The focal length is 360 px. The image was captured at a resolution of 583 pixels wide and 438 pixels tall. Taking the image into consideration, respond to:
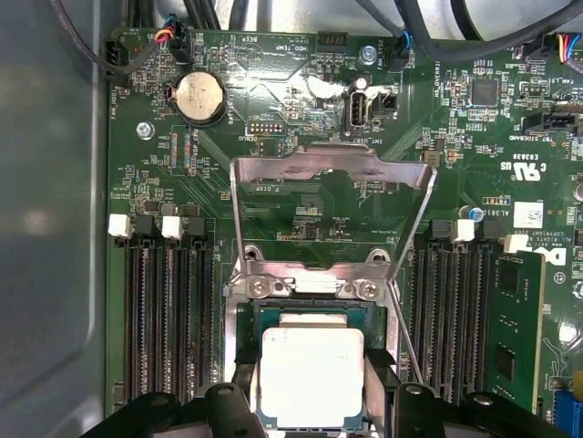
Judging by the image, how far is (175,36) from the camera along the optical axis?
0.138m

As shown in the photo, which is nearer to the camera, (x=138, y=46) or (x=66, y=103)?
(x=66, y=103)

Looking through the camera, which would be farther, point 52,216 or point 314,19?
point 314,19

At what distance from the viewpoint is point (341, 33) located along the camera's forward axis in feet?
0.495

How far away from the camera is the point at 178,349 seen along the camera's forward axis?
6.21 inches

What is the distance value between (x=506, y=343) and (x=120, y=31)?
20.8cm

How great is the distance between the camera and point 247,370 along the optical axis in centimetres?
12.4

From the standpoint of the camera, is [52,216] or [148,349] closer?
[52,216]

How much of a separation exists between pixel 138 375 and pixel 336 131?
13.8cm

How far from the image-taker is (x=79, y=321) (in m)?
0.143

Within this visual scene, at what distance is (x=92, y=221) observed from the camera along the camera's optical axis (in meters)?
0.150

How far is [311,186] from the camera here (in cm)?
15.8

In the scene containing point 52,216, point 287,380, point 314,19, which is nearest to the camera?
point 52,216

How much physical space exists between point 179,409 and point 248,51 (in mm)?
138

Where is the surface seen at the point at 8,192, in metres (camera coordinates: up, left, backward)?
(0.009, 0.083, -0.104)

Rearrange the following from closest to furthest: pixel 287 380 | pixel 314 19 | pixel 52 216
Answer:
pixel 52 216 < pixel 287 380 < pixel 314 19

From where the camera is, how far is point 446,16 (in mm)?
168

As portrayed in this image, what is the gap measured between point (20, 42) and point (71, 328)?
3.92 inches

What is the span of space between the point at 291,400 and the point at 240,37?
15.4cm

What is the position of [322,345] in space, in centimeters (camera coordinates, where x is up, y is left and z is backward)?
(-4.9, -1.2, -14.4)

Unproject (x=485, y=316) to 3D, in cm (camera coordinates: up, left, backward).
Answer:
(-4.1, -8.5, -15.7)

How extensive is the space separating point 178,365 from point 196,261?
0.154 ft

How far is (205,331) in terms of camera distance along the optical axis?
0.158 m
